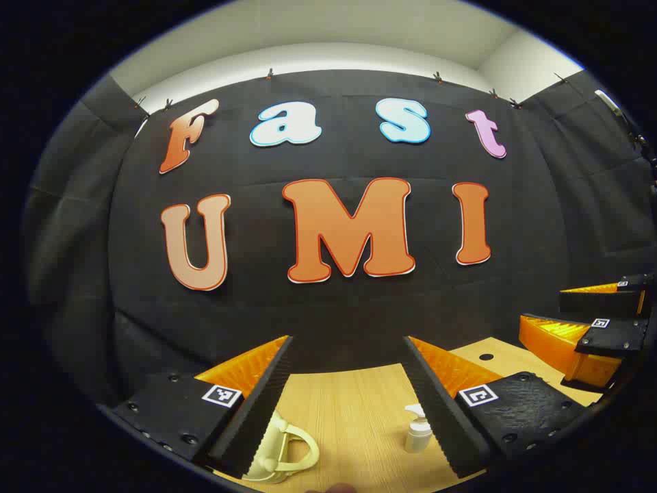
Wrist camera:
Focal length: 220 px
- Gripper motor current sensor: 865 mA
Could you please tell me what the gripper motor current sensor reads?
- The gripper motor current sensor reads 865 mA.
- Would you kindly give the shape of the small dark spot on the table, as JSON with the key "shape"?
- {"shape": "oval"}
- Which of the spot at (523, 233) and the spot at pixel (348, 411) is at the front, depth-wise?
- Between the spot at (523, 233) and the spot at pixel (348, 411), the one closer to the camera is the spot at pixel (348, 411).
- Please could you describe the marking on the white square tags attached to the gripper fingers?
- The tags carry a black-and-white, blocky square pattern like a fiducial marker.
- does the spot at (415, 298) exceed 120 cm in distance from the camera
Write 1 for yes and 0 for no.
- 0
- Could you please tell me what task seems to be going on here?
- The gripper seems to be positioned over a table with a mug and a small white bottle, perhaps about to pick one of them up.
